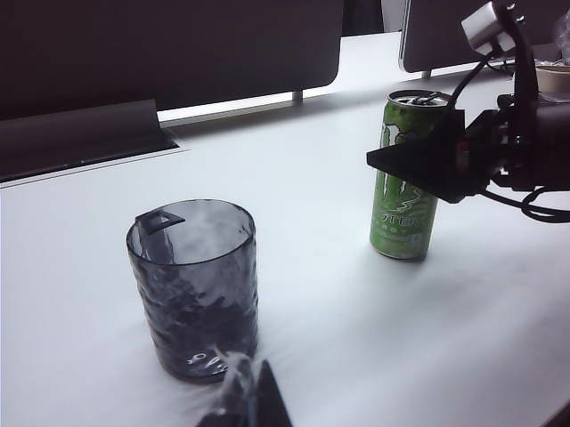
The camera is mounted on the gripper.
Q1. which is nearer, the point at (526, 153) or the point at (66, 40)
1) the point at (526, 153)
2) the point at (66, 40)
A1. 1) the point at (526, 153)

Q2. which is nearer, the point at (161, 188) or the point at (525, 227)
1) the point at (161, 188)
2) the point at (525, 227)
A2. 2) the point at (525, 227)

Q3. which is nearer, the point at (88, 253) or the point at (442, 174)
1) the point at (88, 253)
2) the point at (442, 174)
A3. 2) the point at (442, 174)

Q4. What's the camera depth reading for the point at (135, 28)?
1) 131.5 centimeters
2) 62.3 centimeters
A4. 2) 62.3 centimeters

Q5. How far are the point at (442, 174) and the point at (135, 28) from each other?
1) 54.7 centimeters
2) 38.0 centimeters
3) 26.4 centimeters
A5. 1) 54.7 centimeters

